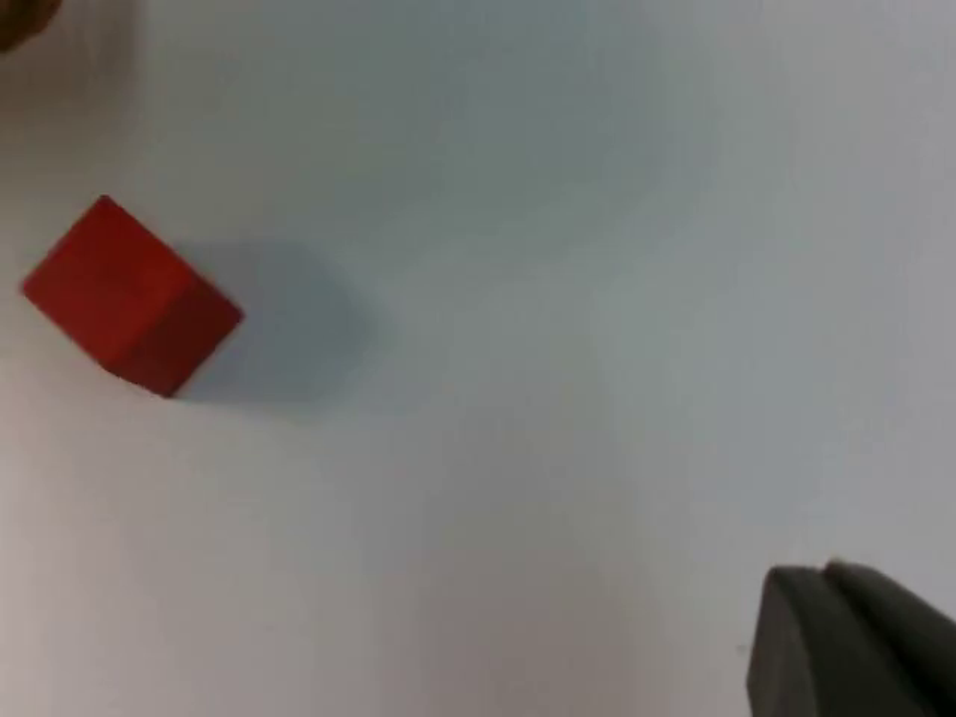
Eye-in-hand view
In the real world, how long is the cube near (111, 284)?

Probably 6.9 cm.

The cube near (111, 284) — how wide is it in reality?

4.7 cm wide.

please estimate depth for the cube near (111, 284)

It's roughly 33.2 cm from the lens.

